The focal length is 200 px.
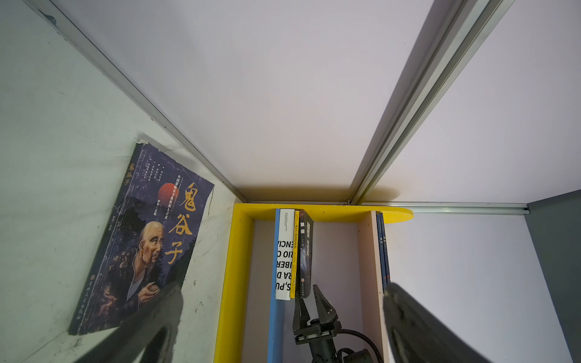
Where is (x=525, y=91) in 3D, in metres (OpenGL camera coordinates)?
(0.317, 0.107, -0.269)

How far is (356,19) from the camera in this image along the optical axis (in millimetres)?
206

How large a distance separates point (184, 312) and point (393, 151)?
47.7 centimetres

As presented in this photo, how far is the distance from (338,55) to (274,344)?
0.602 meters

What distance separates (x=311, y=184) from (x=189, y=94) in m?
0.406

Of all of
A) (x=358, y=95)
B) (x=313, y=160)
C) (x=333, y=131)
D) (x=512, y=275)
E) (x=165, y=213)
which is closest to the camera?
(x=358, y=95)

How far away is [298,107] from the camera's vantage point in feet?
1.070

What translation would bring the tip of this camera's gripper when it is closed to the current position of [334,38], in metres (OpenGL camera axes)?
(0.056, 0.194, -0.131)

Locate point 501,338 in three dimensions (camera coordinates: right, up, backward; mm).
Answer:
(636, -440, -600)

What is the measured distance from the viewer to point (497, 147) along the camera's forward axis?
38.8 cm

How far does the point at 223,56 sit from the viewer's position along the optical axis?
0.830 ft

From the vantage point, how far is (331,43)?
0.753ft

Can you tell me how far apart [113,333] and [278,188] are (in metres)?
0.603

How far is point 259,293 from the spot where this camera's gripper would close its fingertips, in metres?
0.714

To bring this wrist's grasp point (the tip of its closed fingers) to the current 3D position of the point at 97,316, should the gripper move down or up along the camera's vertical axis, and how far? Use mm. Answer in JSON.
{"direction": "down", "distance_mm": 88}

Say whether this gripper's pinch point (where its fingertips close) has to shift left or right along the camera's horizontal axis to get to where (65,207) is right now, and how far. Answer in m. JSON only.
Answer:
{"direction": "left", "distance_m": 0.214}

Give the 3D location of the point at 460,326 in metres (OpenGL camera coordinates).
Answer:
(0.534, -0.422, -0.620)

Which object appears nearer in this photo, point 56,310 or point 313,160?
point 56,310

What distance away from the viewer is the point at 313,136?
396 millimetres

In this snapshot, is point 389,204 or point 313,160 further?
point 389,204

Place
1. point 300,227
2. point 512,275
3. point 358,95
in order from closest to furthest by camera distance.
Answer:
1. point 358,95
2. point 300,227
3. point 512,275

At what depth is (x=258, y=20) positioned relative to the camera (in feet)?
0.697

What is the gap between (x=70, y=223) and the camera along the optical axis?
205 millimetres

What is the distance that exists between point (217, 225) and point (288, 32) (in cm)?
43.1

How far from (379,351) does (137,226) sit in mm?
569

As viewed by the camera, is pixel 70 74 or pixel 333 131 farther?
pixel 333 131

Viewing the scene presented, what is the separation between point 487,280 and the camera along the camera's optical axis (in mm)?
649
